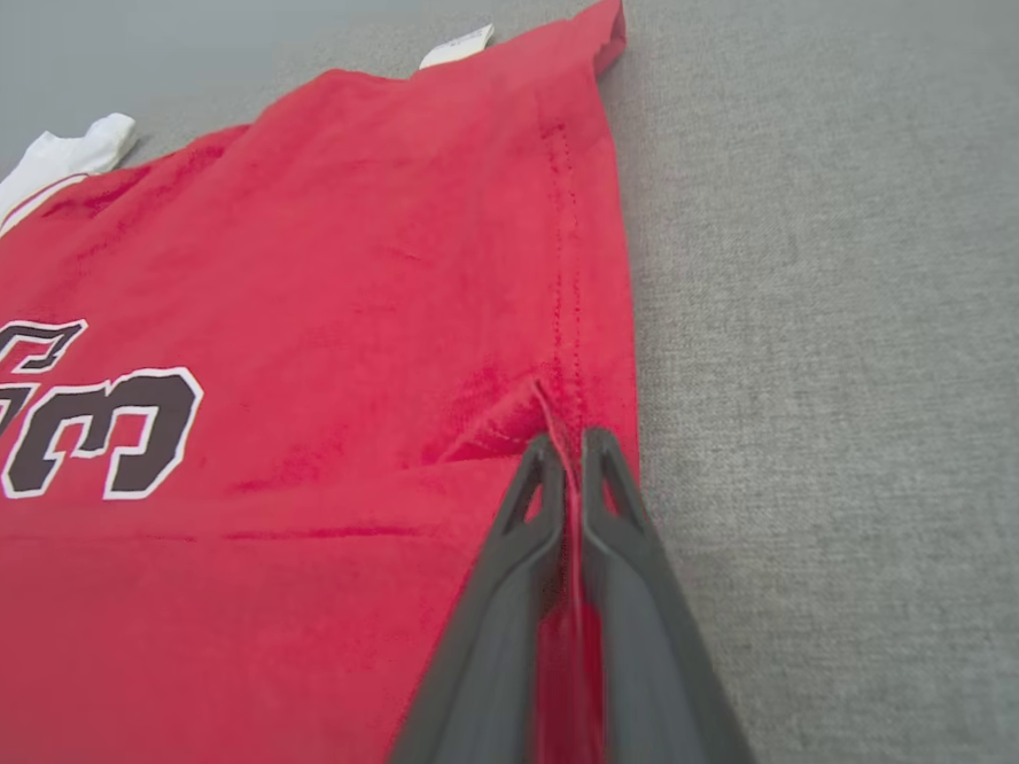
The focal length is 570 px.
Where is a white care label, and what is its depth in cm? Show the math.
Position in the image: (466, 45)
Endpoints: (420, 64), (491, 35)
Size in the image = sqrt((491 - 420)**2 + (64 - 35)**2) = 77 px
True size ~ 3.1 cm
Distance from the camera = focal length * true size / size in the image = 570 * 3.1 / 77 = 22.9 cm
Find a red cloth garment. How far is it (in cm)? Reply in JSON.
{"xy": [211, 400], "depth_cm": 16.9}
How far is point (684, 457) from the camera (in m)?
0.13
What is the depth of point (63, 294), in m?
0.22
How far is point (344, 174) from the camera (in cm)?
20.0
